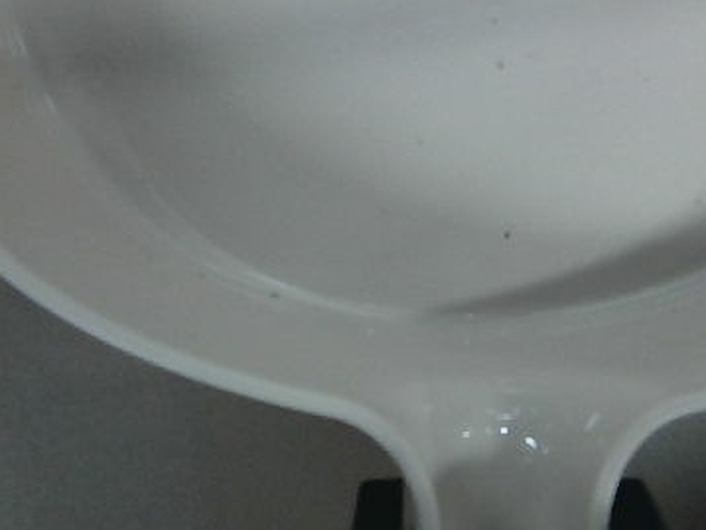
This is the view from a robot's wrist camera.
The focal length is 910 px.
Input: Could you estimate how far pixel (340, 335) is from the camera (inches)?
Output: 6.9 in
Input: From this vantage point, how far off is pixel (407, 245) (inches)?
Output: 7.4 in
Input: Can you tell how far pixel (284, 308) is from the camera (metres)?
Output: 0.181 m
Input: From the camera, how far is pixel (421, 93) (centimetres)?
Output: 18.7 cm
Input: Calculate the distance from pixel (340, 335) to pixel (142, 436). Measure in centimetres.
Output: 5.9 cm
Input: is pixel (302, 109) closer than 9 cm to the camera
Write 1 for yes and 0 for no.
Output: 0
